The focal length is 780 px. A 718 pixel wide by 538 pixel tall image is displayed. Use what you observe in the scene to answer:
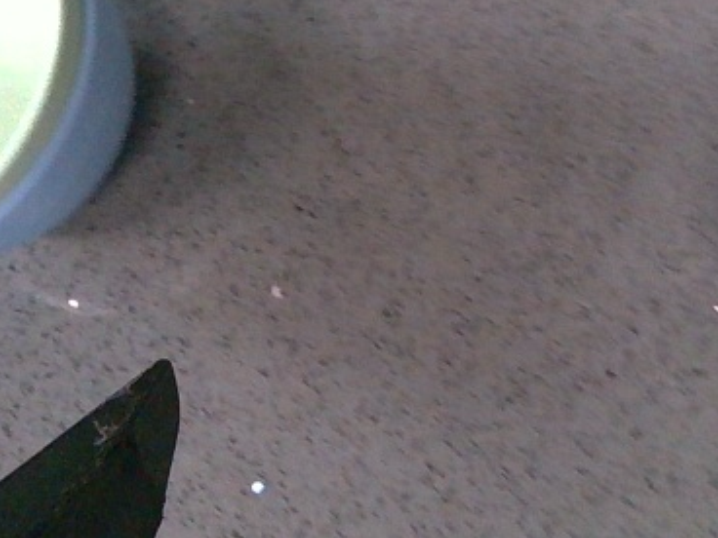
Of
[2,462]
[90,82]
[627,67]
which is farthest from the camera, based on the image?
[2,462]

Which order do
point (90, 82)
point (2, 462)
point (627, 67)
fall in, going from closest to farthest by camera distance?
1. point (90, 82)
2. point (627, 67)
3. point (2, 462)

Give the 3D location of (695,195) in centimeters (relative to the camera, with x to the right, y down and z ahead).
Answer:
(12.1, -2.6, 27.0)

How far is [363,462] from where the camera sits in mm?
281

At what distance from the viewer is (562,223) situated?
11.01 inches

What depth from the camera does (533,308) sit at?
0.276m

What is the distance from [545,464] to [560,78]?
0.143 m

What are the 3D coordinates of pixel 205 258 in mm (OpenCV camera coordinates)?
(-59, -5, 309)

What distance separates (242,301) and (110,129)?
0.261 feet

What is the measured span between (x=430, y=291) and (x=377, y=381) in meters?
0.038

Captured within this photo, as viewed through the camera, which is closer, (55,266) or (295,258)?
(295,258)

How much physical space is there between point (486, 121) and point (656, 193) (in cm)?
6.9

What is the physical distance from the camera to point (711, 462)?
0.254 meters

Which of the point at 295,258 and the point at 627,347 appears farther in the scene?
the point at 295,258

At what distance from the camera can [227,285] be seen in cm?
30.4

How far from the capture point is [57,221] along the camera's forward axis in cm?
27.4

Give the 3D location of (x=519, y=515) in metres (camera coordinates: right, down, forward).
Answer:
(0.055, 0.083, 0.265)

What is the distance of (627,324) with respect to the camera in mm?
268

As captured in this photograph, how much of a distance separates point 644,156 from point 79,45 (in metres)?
0.198

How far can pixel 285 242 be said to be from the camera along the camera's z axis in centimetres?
30.2

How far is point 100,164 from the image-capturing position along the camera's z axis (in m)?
0.275

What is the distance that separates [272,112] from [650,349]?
171 mm

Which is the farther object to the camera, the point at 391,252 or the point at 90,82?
the point at 391,252
